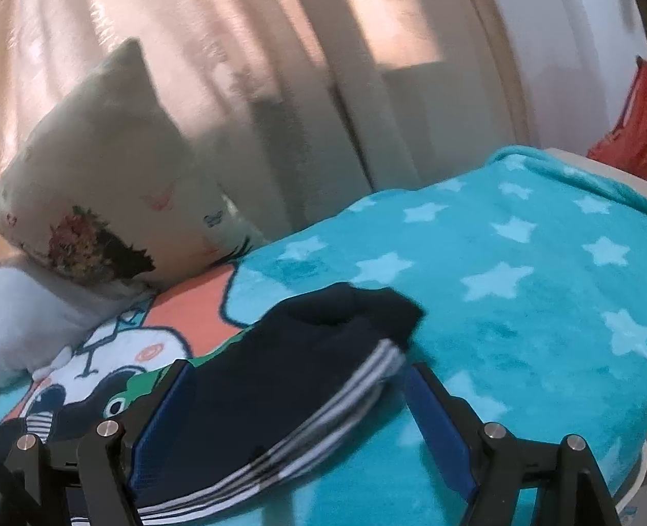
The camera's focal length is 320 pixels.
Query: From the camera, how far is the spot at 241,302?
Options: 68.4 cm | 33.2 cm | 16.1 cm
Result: 33.2 cm
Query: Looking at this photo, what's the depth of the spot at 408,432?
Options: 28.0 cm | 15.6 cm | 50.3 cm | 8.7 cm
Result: 15.6 cm
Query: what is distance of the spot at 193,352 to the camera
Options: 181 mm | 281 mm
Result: 281 mm
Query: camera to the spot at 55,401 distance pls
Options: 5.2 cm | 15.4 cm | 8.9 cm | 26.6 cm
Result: 26.6 cm
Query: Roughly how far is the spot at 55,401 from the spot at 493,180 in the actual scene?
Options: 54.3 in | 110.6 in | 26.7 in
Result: 26.7 in
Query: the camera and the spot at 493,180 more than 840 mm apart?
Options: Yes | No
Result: No
